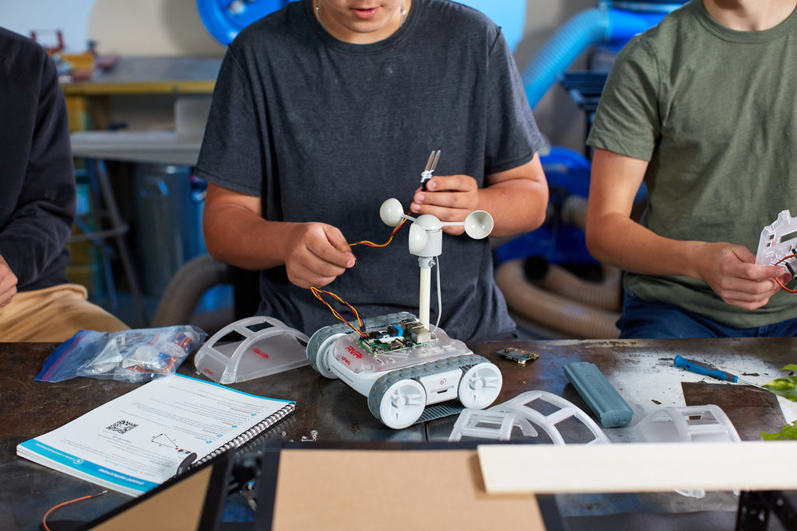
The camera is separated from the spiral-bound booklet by 102cm.
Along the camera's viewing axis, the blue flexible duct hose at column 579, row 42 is 276cm out.
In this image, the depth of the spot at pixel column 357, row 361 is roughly 106cm.
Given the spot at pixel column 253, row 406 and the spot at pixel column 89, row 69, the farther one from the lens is the spot at pixel column 89, row 69.
